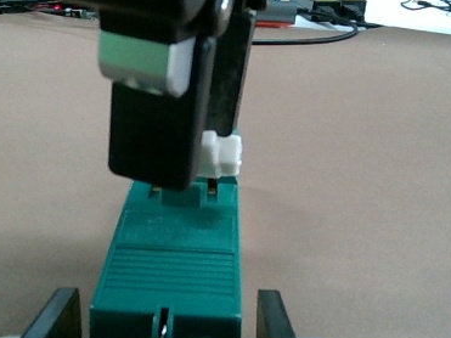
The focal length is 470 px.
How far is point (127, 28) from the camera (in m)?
0.102
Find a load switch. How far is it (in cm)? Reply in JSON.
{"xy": [169, 274], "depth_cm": 14.4}
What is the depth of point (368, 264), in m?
0.194
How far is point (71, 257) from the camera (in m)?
0.194
